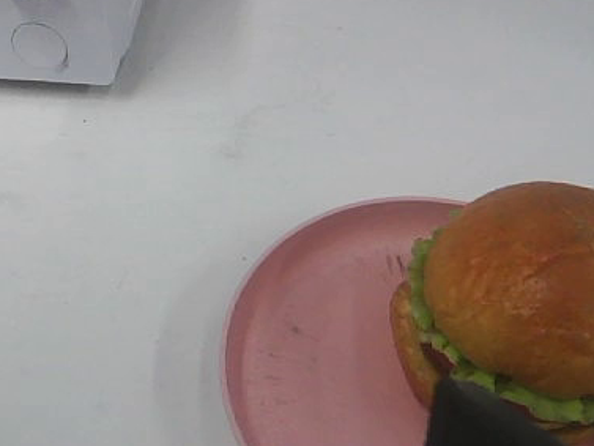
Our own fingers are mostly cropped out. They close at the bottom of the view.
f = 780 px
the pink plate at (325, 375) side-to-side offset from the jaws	Right: 71 mm
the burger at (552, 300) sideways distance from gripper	Right: 145 mm
